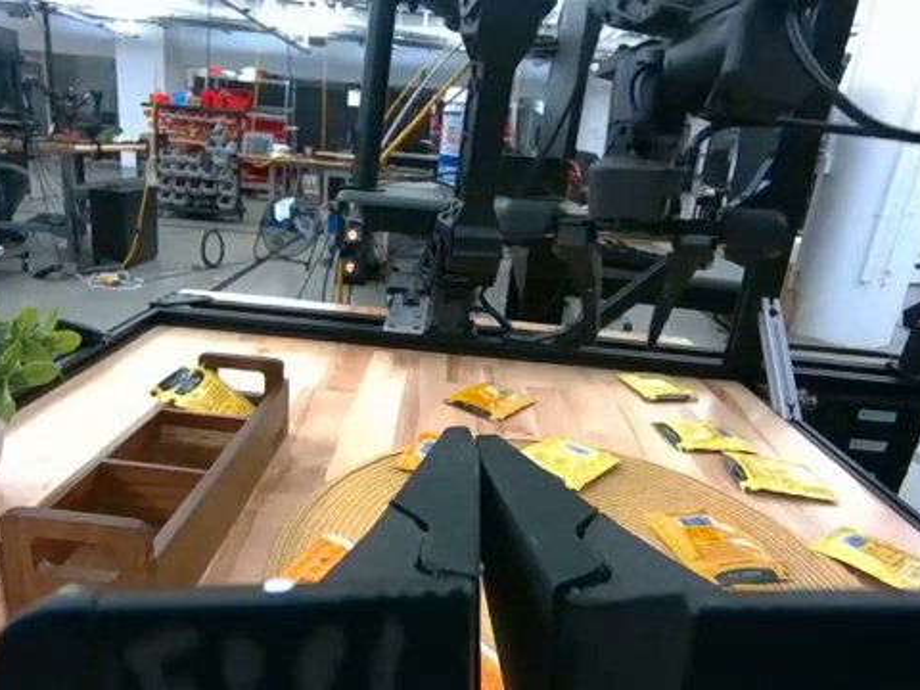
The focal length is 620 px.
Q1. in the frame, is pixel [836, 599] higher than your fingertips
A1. No.

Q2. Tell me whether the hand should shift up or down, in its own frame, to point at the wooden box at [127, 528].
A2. It's down in the gripper's frame.

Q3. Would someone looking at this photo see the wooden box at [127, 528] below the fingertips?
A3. Yes.

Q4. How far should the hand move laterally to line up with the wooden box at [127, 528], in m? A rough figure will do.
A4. That's 0.15m to the left.

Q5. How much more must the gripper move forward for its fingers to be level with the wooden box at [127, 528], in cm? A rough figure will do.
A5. Roughly 15cm ahead of the tips.

